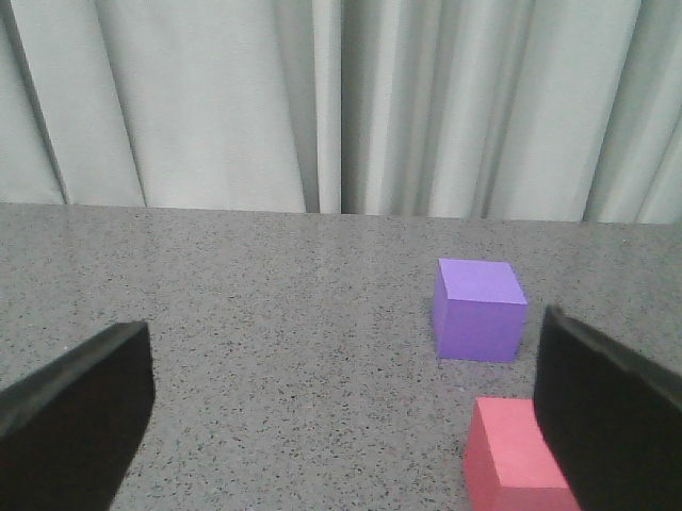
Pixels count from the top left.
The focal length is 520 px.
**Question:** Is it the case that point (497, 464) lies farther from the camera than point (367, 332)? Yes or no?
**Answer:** no

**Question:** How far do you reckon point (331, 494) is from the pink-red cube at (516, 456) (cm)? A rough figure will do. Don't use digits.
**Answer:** eleven centimetres

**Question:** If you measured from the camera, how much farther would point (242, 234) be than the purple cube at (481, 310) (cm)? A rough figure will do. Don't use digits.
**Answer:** nineteen centimetres

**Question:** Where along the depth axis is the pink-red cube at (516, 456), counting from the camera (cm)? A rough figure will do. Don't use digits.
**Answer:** twenty-eight centimetres

